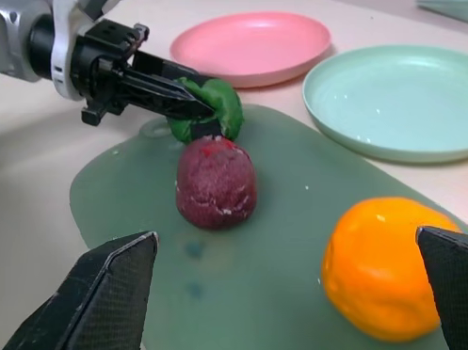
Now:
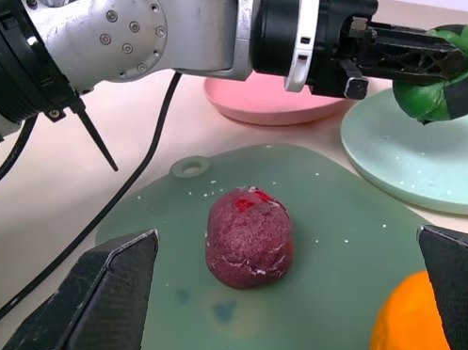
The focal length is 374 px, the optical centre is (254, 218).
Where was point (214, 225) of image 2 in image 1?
[182, 170]
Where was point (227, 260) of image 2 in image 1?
[195, 200]
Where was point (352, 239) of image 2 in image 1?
[311, 185]
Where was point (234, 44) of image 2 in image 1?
moved
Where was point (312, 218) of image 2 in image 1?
[275, 168]
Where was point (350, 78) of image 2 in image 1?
moved
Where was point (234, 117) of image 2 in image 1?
hidden
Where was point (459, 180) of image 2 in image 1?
[409, 132]
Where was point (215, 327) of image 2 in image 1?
[186, 264]
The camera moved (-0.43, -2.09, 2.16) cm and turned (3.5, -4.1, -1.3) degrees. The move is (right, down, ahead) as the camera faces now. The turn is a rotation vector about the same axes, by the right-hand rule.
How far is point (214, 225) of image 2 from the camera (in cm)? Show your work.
Match in image 1: (182, 170)
Lens distortion: small
With the camera's turn undone = (182, 170) rotated by (-3.5, 4.1, 1.3) degrees = (211, 192)
Shift in y = 192 - 225 = -33 px
Pixels from centre = 192 - 218 = -26 px
Depth = (focal length × move down - pixels from centre × move ahead) / shift = (374 × (-2.09) - (-26) × 2.16) / (-33) = (-781.66 - (-56.16)) / (-33) = -725.5 / (-33) = 22.0 cm
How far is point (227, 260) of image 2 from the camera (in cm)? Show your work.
Match in image 1: (195, 200)
Lens distortion: small
With the camera's turn undone = (195, 200) rotated by (-3.5, 4.1, 1.3) degrees = (222, 222)
Shift in y = 222 - 260 = -38 px
Pixels from centre = 222 - 218 = 4 px
Depth = (focal length × move down - pixels from centre × move ahead) / shift = (374 × (-2.09) - 4 × 2.16) / (-38) = (-781.66 - 8.64) / (-38) = -790.3 / (-38) = 20.8 cm
